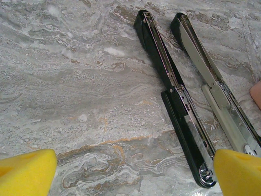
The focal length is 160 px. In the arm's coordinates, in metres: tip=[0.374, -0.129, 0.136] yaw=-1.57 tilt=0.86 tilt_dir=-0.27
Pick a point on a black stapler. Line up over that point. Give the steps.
Black stapler: pixel (157, 53)
Spot straight below the gripper: (106, 159)
Gap right in the picture ≈ 0.064 m
Gap up in the picture ≈ 0.151 m
Picture right, in the arm's axes = (cos(yaw), sin(yaw)) = (cos(-1.57), sin(-1.57)) = (0.001, -1.000)
Picture up, in the arm's axes = (-sin(yaw), cos(yaw)) = (1.000, 0.001)
Move = gap right · picture right + gap up · picture up = 0.064 · (0.001, -1.000) + 0.151 · (1.000, 0.001) = (0.151, -0.064) m
Goal = tip + move = (0.374, -0.129) + (0.151, -0.064) = (0.525, -0.193) m
Length of the move = √(0.151² + (-0.064)²) = 0.164 m
Lined up already (within 0.02 m)? 0.164 ≥ 0.02, so no
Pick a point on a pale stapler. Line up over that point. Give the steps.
Pale stapler: pixel (208, 69)
Spot straight below the gripper: (106, 159)
Gap right in the picture ≈ 0.156 m
Gap up in the picture ≈ 0.139 m
Picture right, in the arm's axes = (cos(yaw), sin(yaw)) = (cos(-1.57), sin(-1.57)) = (0.001, -1.000)
Picture up, in the arm's axes = (-sin(yaw), cos(yaw)) = (1.000, 0.001)
Move = gap right · picture right + gap up · picture up = 0.156 · (0.001, -1.000) + 0.139 · (1.000, 0.001) = (0.139, -0.156) m
Goal = tip + move = (0.374, -0.129) + (0.139, -0.156) = (0.513, -0.285) m
Length of the move = √(0.139² + (-0.156)²) = 0.209 m
Lined up already (within 0.02 m)? 0.209 ≥ 0.02, so no
